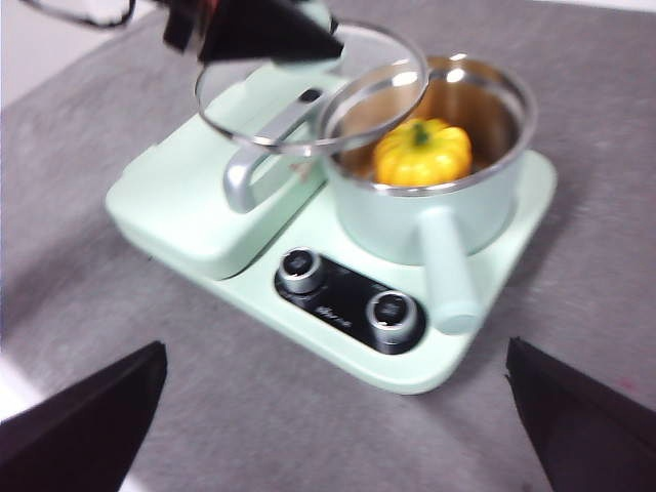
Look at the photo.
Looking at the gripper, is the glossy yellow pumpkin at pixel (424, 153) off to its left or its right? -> right
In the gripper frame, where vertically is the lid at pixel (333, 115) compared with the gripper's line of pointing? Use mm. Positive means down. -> -35
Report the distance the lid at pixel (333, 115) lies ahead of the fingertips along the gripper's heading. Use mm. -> 276
